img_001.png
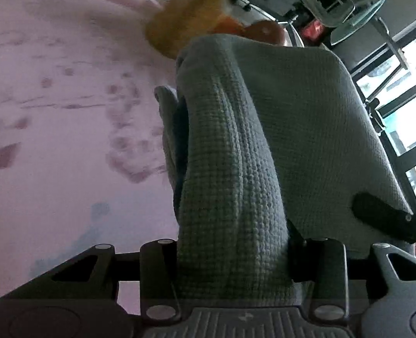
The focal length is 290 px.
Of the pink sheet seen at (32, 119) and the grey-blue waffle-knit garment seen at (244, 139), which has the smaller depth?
The grey-blue waffle-knit garment.
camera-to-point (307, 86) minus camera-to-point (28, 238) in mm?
Around -29 mm.
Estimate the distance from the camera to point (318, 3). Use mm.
Around 1721 mm.
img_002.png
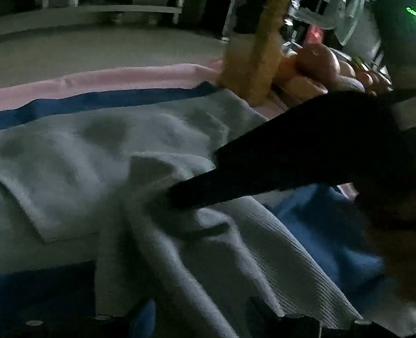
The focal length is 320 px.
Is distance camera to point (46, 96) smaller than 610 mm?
Yes.
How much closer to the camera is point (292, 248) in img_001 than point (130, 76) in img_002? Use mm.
378 mm.
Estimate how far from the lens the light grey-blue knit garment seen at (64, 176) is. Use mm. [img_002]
Around 278 mm.
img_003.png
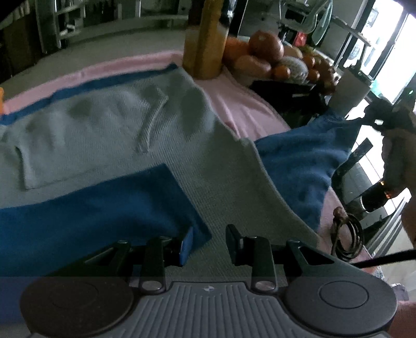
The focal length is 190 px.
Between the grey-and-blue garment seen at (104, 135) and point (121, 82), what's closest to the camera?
The grey-and-blue garment seen at (104, 135).
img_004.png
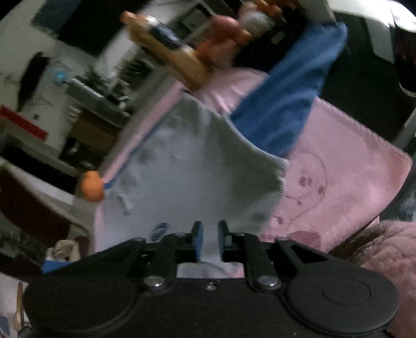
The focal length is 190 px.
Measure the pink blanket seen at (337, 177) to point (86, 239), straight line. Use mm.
Around 767 mm.
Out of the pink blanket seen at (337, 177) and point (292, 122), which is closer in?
The pink blanket seen at (337, 177).
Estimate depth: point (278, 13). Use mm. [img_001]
Around 2100 mm.
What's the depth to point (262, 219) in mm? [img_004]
Around 220 mm.
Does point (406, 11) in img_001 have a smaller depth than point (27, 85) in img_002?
No.
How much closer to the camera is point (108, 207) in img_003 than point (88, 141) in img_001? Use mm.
78 mm.
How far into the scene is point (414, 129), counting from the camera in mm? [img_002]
Around 110 mm.
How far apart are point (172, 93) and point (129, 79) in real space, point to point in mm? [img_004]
Around 1891 mm.
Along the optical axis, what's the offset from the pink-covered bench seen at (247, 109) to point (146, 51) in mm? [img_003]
Around 895 mm.
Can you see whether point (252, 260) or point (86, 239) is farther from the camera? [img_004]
Point (86, 239).
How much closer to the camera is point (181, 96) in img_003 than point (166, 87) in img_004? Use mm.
1557 mm.
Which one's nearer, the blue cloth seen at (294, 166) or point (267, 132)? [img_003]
The blue cloth seen at (294, 166).
